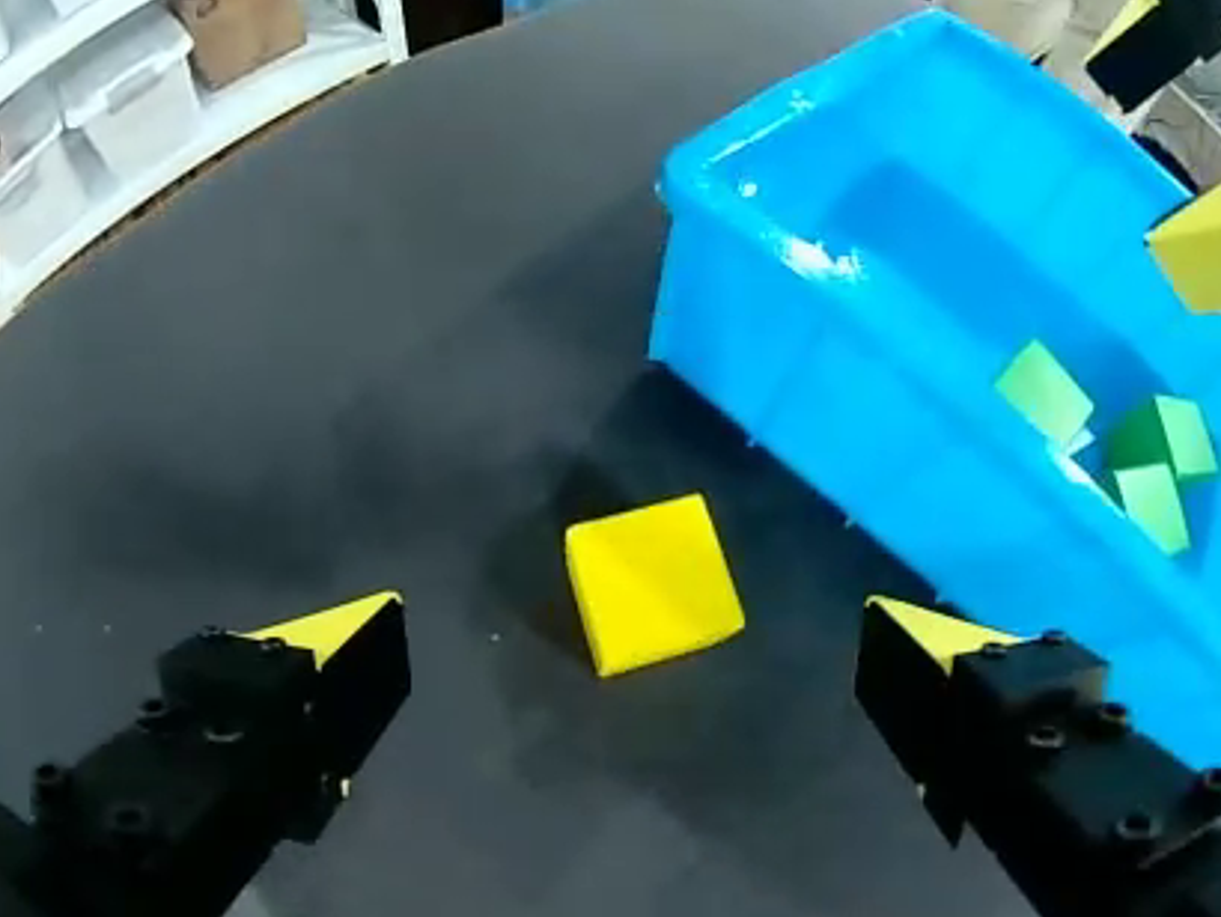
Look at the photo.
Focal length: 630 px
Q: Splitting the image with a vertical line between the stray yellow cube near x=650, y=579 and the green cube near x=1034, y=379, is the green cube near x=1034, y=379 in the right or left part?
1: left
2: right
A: 2
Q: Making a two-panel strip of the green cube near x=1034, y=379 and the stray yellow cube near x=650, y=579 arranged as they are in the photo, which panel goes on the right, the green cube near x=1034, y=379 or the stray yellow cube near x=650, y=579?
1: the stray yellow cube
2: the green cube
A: 2
